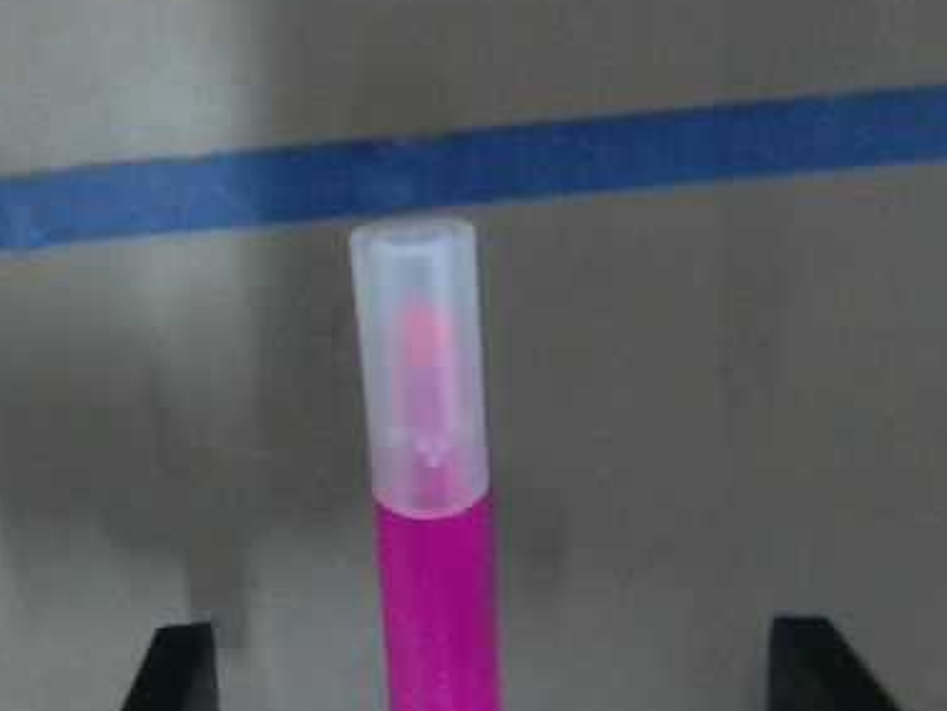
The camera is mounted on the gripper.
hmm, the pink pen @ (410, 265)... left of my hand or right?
left
